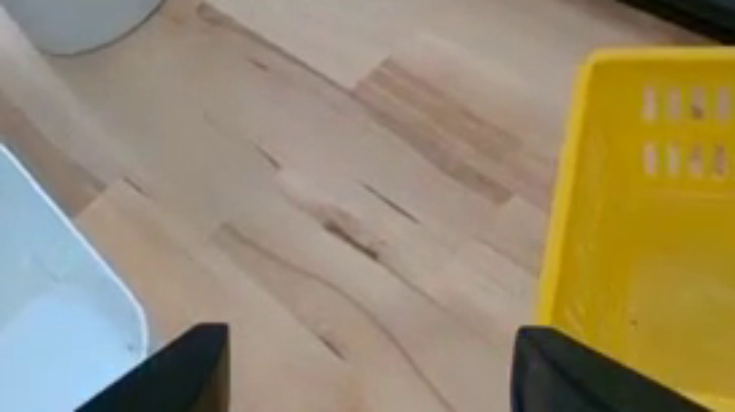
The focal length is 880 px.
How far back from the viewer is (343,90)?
1.252 feet

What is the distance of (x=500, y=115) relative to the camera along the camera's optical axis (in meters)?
0.352

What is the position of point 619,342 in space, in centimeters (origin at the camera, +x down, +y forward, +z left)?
(4.3, 28.4, -7.9)

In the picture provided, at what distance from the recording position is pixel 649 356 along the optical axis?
28.0 centimetres

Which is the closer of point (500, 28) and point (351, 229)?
point (351, 229)

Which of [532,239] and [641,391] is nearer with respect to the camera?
[641,391]

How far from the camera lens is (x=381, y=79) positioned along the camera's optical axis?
0.380m

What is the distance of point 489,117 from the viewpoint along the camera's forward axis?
1.156ft

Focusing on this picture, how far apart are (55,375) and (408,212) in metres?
0.150

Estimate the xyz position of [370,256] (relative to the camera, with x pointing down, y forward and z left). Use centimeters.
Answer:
(1.9, 33.0, 0.0)

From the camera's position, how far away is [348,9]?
1.344 feet

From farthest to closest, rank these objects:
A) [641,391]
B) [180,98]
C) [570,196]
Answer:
[180,98], [570,196], [641,391]

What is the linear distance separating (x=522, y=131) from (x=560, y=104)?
0.73 inches

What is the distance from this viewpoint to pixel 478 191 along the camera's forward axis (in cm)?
33.4

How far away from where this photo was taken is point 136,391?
82 mm

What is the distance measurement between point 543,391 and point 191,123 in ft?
1.056

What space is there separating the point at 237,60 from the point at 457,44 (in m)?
0.104

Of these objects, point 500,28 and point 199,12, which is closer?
point 500,28

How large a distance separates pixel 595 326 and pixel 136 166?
0.213 metres

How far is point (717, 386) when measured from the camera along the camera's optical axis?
0.885ft

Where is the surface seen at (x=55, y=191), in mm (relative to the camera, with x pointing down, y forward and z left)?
(-7, 395, 144)

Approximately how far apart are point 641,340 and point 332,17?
20.8cm

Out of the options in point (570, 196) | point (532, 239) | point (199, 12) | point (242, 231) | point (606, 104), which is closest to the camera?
point (570, 196)
